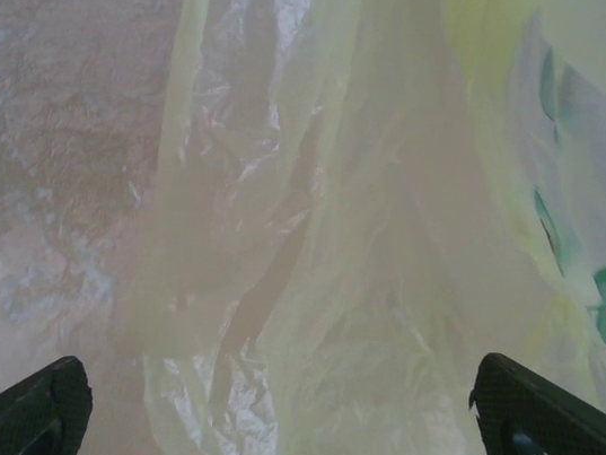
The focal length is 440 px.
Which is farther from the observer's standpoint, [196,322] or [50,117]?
[196,322]

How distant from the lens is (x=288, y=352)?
0.228m

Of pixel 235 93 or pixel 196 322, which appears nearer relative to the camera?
pixel 196 322

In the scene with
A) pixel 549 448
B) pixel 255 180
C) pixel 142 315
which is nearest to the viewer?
pixel 549 448

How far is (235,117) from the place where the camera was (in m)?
0.237

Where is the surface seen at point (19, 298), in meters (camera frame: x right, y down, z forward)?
(-0.108, 0.027, 0.160)

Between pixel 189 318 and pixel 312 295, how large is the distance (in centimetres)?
6.8

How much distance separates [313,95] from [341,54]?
4.2 centimetres

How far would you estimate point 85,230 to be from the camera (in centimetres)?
17.9

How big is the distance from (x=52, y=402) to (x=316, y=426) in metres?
0.175

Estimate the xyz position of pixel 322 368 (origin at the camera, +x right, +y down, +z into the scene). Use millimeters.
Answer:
(10, 76, 237)

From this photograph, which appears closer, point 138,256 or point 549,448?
point 549,448

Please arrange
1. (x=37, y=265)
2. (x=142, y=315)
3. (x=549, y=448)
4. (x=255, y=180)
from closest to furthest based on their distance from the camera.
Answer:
(x=549, y=448)
(x=37, y=265)
(x=142, y=315)
(x=255, y=180)

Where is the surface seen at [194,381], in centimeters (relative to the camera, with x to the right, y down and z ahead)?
(-5.1, 7.1, 20.2)

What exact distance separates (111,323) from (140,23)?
14.4cm

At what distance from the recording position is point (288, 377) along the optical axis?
226mm

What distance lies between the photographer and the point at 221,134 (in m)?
0.230

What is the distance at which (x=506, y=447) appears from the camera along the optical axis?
0.285 feet

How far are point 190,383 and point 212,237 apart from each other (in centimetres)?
6.9

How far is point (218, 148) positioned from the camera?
8.92 inches

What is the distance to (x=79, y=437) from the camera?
0.090 meters

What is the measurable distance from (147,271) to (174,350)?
0.126 ft

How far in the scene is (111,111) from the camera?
194 mm
